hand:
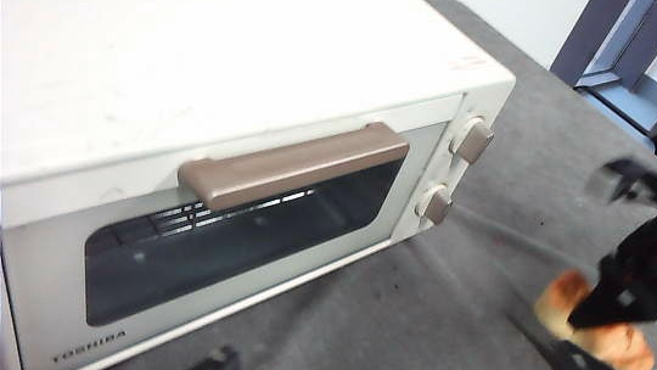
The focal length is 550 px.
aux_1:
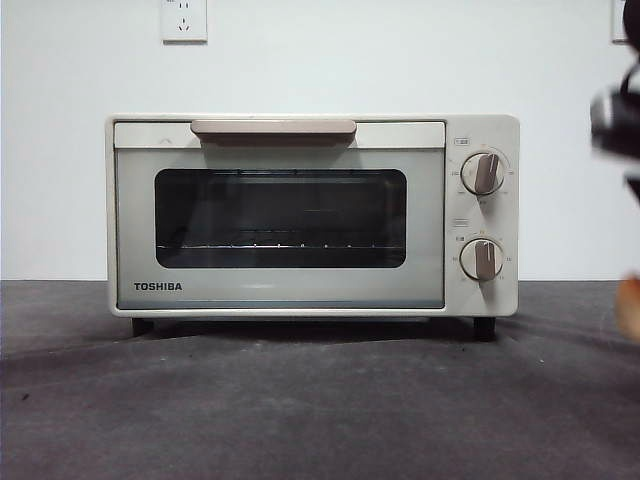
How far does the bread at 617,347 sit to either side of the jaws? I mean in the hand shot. right: 18.6 cm
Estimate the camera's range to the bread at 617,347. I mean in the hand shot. around 47.4 cm
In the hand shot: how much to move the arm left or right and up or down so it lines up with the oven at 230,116 left: 8.4 cm and up: 2.7 cm
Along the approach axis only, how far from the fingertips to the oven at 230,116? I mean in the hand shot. around 17.0 cm
